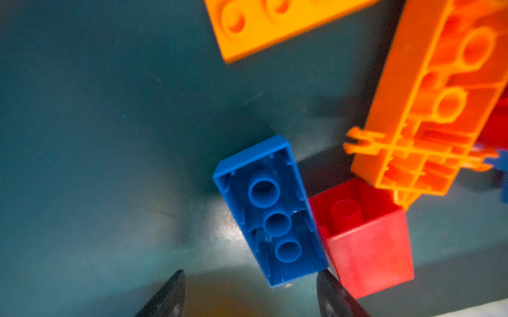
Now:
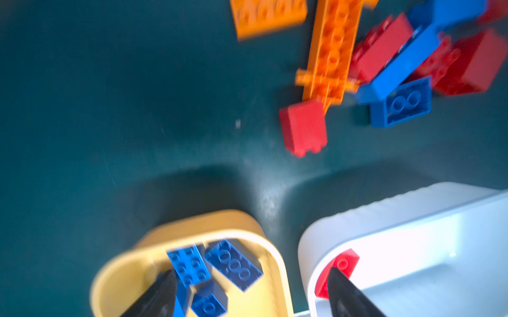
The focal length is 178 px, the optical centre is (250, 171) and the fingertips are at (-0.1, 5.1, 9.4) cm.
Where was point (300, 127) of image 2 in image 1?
[356, 267]
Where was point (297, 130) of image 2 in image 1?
[352, 272]
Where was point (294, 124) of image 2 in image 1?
[346, 263]
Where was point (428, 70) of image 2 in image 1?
out of view
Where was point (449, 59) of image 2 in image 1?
out of view
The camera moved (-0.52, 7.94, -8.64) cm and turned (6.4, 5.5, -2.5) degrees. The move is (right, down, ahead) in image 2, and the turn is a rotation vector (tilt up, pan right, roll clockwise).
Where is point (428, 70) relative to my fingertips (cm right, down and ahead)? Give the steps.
Match in image 1: out of view, so can't triangulate
Estimated depth ≈ 17.0 cm
Right of the camera ≈ 17.0 cm
Down from the camera ≈ -9.2 cm
From the fingertips = (right, down, depth) − fingertips = (17.0, -9.2, 17.0) − (-0.1, 5.1, 9.4) = (17.1, -14.3, 7.6) cm
Would the fingertips close on that exact spot? no
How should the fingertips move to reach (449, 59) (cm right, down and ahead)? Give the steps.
Match in image 1: out of view, so can't triangulate
Estimated depth ≈ 17.0 cm
Right of the camera ≈ 18.9 cm
Down from the camera ≈ -10.1 cm
From the fingertips = (right, down, depth) − fingertips = (18.9, -10.1, 17.0) − (-0.1, 5.1, 9.4) = (19.0, -15.2, 7.6) cm
Would the fingertips close on that exact spot? no
